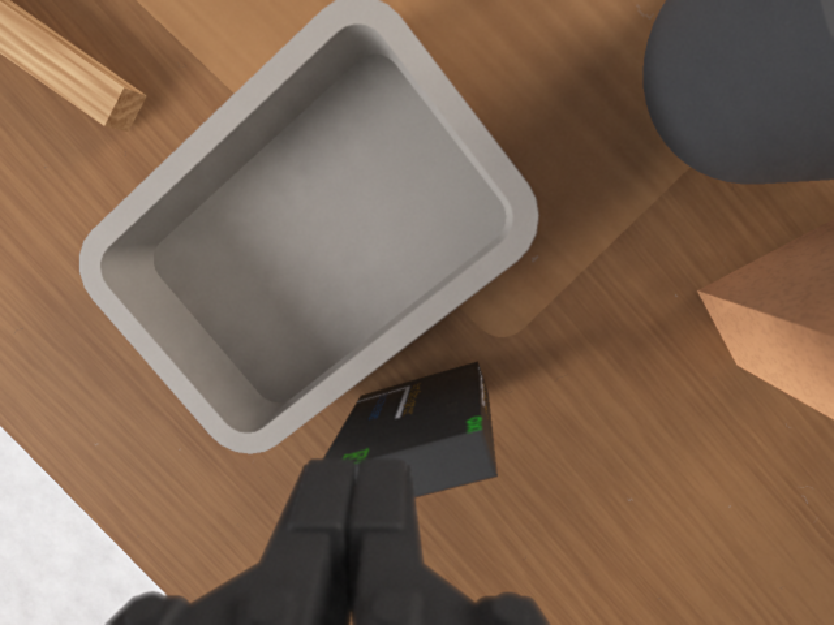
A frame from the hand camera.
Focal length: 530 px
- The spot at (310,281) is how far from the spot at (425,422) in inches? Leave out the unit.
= 2.7
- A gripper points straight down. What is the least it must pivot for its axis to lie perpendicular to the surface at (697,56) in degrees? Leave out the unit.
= 89
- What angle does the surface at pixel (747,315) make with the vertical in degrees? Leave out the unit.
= 0
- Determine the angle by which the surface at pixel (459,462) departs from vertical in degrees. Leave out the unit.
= 90
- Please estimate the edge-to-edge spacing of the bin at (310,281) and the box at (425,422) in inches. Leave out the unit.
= 0.3
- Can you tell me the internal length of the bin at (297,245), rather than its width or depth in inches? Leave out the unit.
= 4.4
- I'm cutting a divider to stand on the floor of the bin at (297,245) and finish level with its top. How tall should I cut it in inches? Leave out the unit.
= 1.1
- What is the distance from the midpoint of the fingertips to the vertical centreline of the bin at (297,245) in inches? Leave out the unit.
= 2.2
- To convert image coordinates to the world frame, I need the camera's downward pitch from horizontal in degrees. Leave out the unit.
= 78
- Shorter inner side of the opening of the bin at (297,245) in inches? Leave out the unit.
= 2.9
